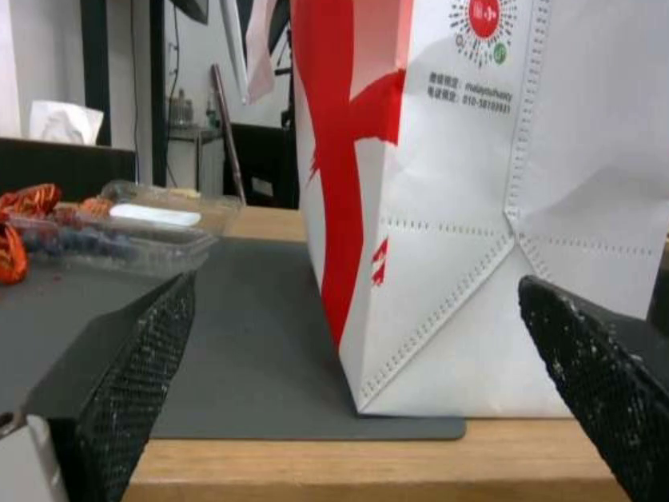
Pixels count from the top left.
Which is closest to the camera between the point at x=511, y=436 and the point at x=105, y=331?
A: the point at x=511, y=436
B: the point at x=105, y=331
B
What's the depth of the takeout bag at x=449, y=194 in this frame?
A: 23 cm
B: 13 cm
A
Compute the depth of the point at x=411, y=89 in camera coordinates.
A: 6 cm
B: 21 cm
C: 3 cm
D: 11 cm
B
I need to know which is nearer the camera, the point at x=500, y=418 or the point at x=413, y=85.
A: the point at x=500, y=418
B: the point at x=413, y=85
B
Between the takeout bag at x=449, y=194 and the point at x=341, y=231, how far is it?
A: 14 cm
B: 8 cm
B
